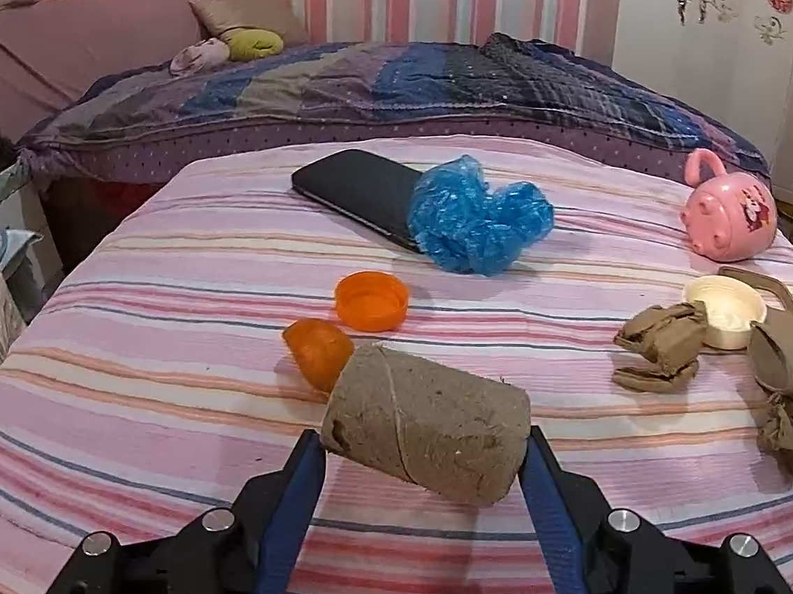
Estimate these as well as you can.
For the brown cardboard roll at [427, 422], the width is 3.4cm.
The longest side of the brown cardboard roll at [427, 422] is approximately 5.3cm.
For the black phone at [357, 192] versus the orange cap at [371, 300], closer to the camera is the orange cap.
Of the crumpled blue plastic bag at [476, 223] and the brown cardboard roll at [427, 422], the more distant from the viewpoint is the crumpled blue plastic bag.
